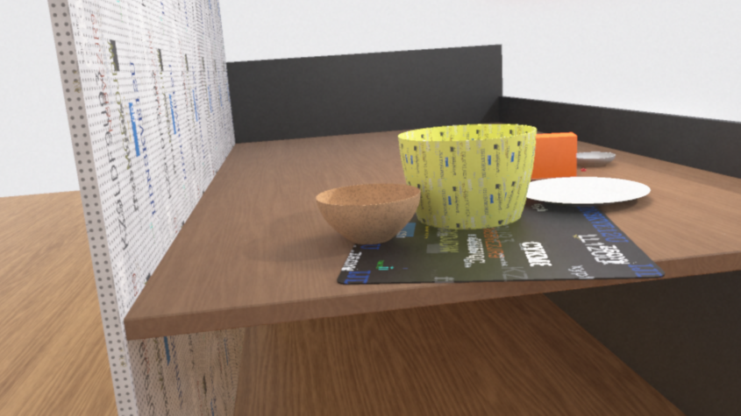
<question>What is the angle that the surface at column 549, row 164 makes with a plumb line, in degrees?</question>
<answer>roughly 0°</answer>
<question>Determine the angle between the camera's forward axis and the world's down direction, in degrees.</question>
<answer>roughly 77°</answer>
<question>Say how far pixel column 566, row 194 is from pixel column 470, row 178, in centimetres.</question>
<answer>roughly 30.8 cm</answer>
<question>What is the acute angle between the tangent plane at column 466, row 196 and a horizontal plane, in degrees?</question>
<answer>roughly 77°</answer>
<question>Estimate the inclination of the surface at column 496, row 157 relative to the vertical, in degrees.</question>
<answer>roughly 5°</answer>
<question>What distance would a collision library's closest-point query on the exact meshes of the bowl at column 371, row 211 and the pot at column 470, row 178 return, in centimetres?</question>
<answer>roughly 1.3 cm</answer>
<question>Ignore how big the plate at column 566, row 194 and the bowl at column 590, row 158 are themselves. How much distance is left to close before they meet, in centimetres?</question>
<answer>roughly 20.4 cm</answer>
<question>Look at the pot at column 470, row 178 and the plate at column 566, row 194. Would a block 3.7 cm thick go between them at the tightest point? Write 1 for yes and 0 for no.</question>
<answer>0</answer>
